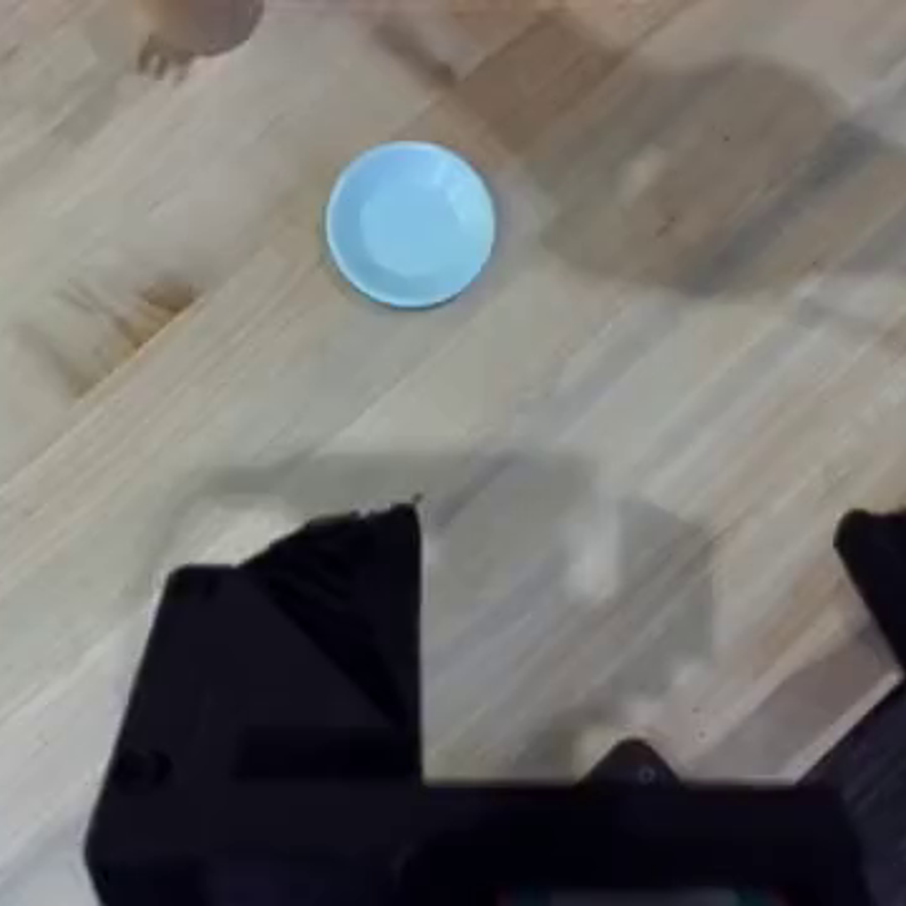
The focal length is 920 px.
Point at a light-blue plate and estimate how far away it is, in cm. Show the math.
Pixel: (411, 225)
Endpoints: (323, 225), (494, 225)
Apparent size = 494 - 323 = 171 px
Actual size: about 8.0 cm
Depth = focal length * actual size / apparent size = 920 * 8.0 / 171 = 43.0 cm
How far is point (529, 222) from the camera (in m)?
0.444
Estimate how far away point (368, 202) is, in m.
0.434
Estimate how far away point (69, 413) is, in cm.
42.2
